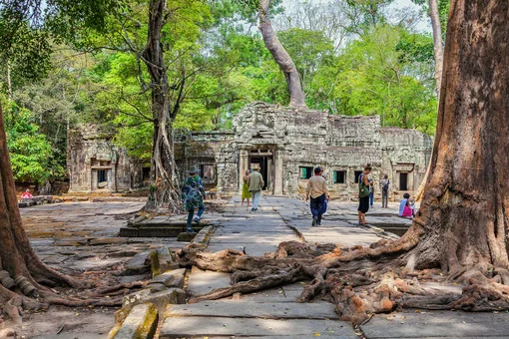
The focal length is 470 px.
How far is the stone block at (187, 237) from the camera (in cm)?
936.7
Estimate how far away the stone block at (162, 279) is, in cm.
452.5
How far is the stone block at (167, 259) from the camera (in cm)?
554.7
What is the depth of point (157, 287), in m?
4.197
